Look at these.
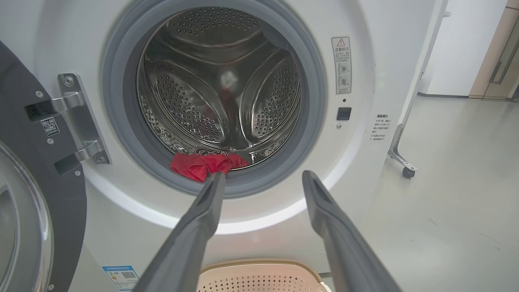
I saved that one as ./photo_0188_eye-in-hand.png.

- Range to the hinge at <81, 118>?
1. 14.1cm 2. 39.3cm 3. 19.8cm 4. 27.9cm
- 4
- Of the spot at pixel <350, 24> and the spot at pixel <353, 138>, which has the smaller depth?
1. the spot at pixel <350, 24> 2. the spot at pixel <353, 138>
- 1
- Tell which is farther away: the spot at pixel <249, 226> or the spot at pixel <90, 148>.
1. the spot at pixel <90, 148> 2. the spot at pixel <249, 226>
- 2
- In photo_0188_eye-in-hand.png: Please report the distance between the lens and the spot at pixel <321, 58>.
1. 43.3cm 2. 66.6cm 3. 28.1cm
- 3
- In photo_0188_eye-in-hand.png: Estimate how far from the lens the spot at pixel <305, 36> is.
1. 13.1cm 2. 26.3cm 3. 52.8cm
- 2
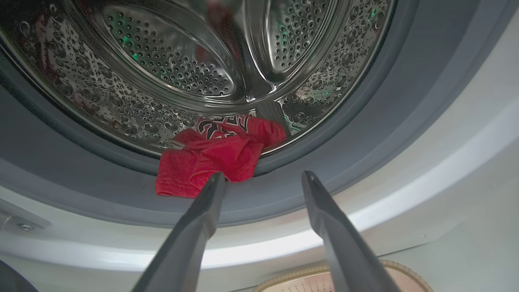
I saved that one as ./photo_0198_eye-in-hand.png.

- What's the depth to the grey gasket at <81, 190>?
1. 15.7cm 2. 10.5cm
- 1
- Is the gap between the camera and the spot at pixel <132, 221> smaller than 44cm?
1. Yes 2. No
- 1
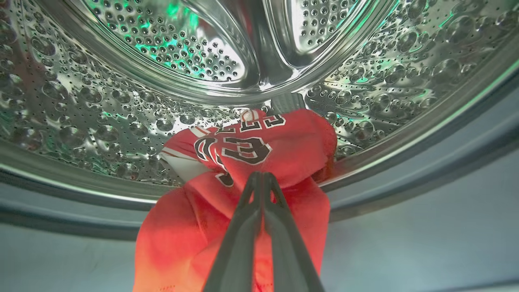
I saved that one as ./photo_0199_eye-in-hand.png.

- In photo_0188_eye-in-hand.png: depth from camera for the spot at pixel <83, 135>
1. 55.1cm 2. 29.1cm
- 2
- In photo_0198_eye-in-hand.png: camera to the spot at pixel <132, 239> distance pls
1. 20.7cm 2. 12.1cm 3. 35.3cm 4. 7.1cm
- 1
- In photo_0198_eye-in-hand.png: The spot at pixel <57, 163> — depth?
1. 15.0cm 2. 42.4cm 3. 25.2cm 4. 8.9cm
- 1
